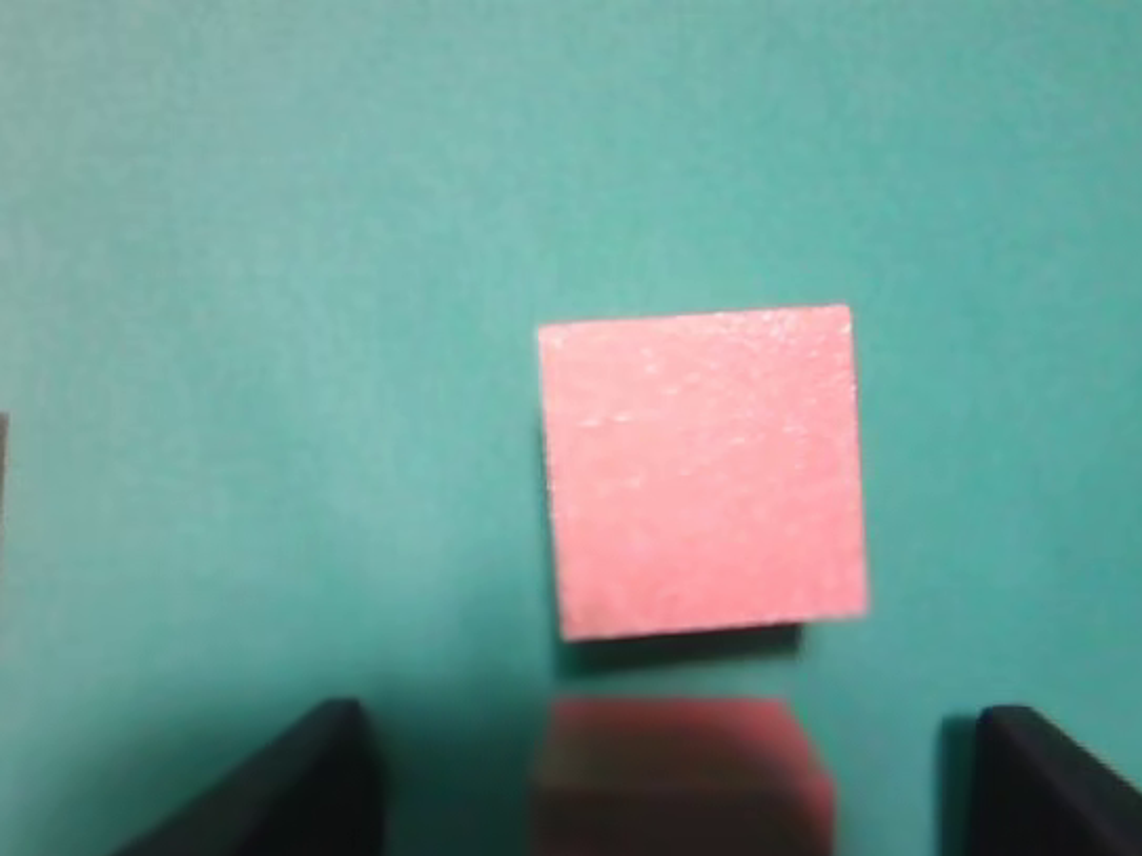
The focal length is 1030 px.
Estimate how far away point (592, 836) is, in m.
0.096
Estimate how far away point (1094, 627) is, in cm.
13.0
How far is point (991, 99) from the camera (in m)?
0.127
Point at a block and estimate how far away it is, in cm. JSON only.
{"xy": [703, 432], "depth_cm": 9.8}
